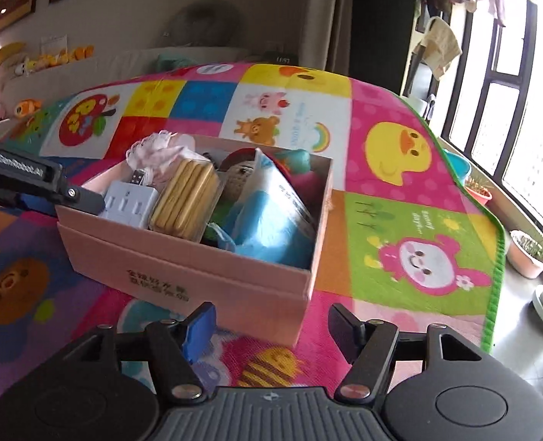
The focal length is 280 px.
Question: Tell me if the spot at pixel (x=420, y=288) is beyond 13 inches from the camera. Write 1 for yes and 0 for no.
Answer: 0

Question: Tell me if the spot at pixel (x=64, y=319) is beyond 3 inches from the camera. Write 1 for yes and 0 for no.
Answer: 1

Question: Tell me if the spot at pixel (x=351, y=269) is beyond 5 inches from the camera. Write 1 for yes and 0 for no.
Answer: 1

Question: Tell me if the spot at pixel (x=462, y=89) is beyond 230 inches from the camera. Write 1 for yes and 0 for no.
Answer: 0

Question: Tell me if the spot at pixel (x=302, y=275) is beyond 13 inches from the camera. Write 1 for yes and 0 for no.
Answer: 0

